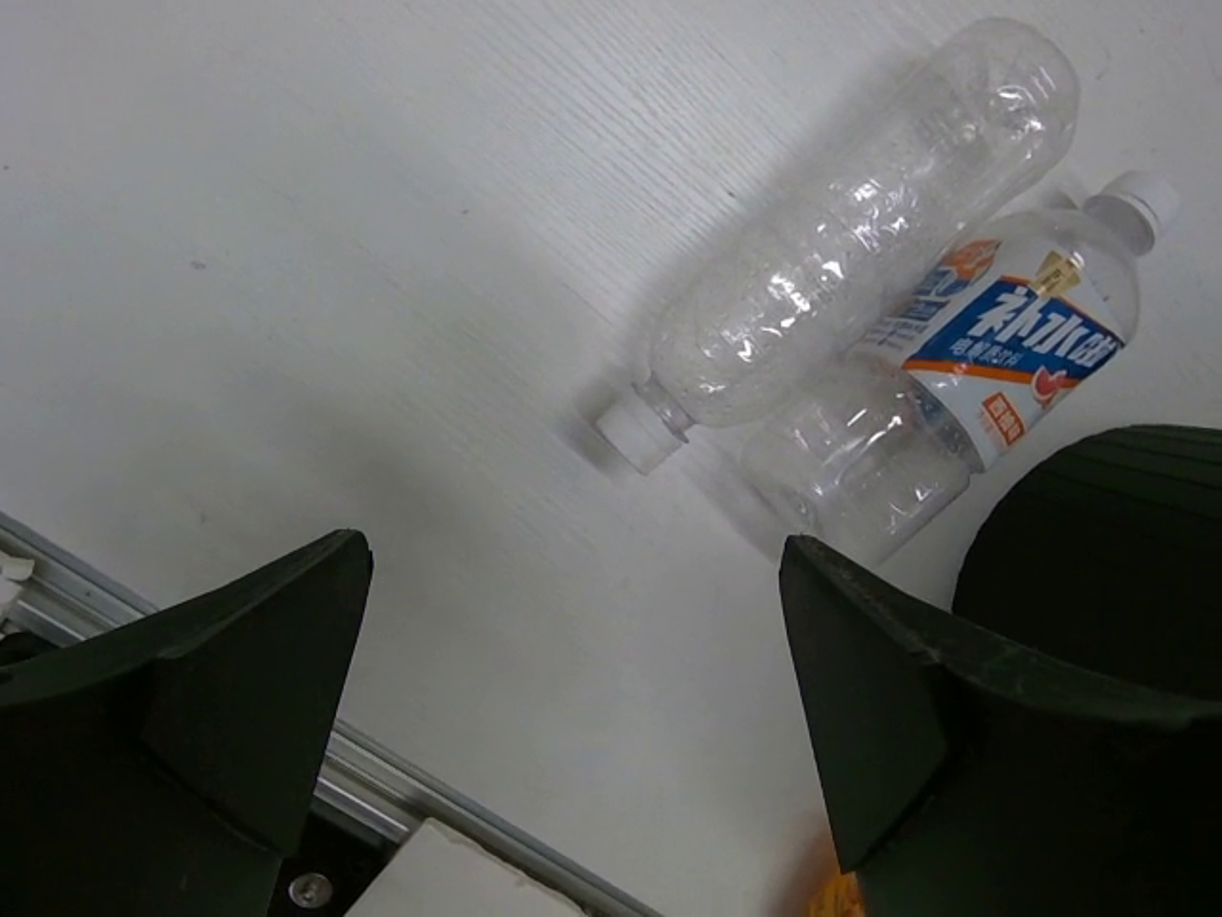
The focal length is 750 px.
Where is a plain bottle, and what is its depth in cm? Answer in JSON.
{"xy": [978, 125], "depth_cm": 28.6}
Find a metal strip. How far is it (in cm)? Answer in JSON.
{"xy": [69, 602], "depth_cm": 31.9}
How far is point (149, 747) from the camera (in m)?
0.08
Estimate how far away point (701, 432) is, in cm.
33.6
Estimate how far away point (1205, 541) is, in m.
0.26
